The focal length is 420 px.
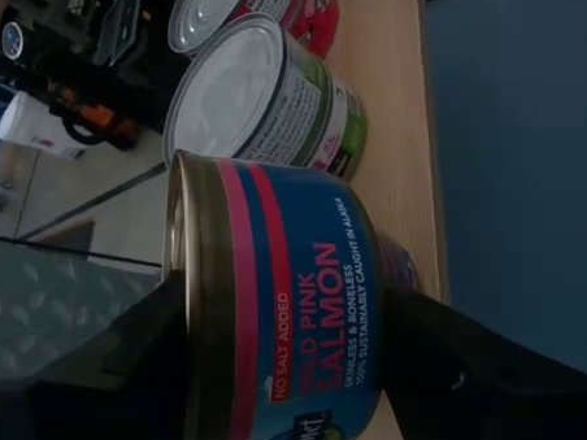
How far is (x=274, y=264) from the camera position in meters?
0.084

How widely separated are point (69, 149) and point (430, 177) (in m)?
3.433

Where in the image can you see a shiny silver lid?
(230,83)

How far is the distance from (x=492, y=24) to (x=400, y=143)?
204 mm

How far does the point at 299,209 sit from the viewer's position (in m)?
0.094

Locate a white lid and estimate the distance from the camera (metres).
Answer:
(265,105), 0.161 metres

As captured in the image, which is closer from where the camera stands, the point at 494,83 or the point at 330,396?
the point at 330,396

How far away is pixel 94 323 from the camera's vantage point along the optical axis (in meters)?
1.573

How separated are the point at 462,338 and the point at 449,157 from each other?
0.843 feet

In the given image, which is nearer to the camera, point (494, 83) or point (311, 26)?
point (311, 26)

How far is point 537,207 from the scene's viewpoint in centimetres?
26.6

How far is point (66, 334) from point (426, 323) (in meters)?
1.693

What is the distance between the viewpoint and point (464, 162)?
30.1cm

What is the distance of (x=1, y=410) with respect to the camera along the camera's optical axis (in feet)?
0.110

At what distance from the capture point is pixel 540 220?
0.263m

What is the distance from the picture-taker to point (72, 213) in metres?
2.808

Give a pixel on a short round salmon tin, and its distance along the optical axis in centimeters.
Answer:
(285, 300), 8.3 centimeters

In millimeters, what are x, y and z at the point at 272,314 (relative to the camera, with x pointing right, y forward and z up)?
(-4, 81, -18)

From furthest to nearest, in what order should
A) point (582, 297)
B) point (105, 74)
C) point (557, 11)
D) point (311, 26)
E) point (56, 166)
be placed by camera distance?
point (56, 166) → point (105, 74) → point (557, 11) → point (582, 297) → point (311, 26)

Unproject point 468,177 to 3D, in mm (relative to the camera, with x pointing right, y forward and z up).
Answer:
(118, 297, 29)
